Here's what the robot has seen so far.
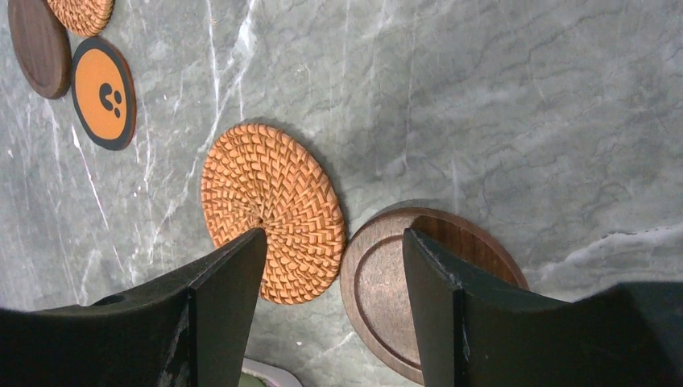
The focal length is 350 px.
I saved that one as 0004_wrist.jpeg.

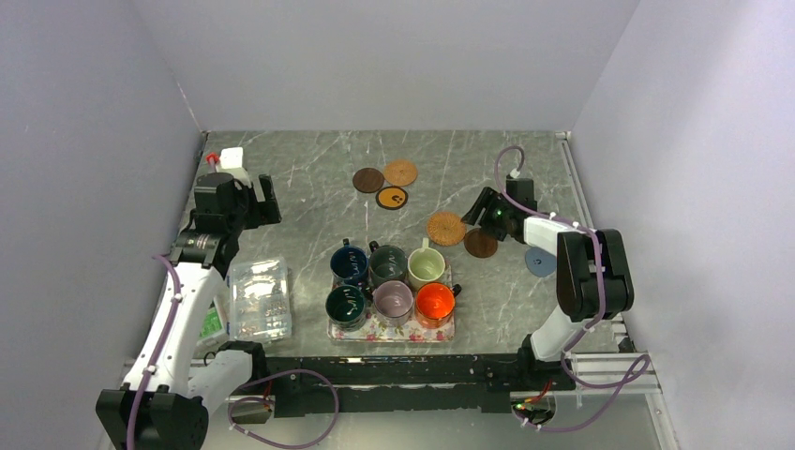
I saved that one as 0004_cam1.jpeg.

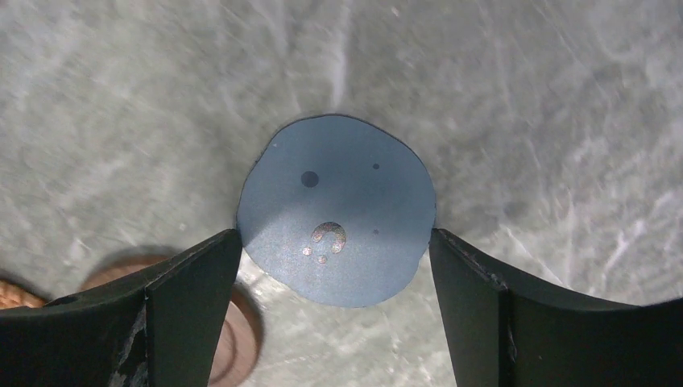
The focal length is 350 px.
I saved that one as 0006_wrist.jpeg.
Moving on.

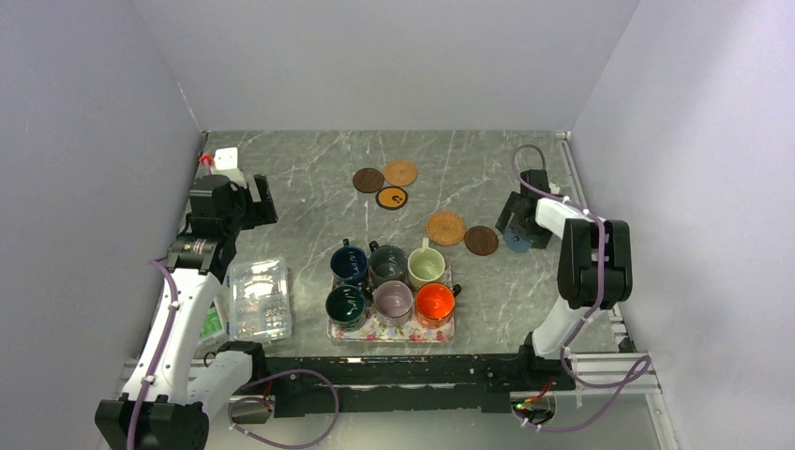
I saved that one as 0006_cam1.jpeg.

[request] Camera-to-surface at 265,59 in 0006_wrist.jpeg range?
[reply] 124mm
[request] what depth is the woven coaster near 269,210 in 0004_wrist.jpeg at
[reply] 197mm
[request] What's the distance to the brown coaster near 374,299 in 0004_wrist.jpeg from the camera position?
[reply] 173mm
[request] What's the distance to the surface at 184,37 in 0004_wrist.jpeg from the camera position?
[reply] 205mm
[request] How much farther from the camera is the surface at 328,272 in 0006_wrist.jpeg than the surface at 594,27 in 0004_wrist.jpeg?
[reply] 50mm
